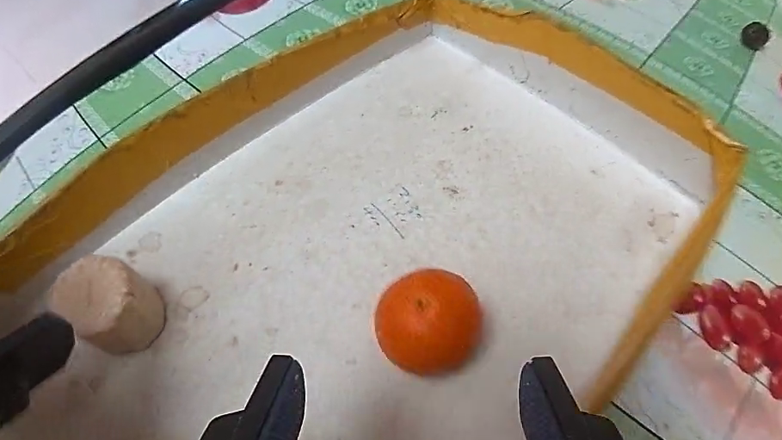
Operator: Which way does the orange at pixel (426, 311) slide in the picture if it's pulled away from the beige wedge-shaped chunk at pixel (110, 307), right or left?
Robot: right
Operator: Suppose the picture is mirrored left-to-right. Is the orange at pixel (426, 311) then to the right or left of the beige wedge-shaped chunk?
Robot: left
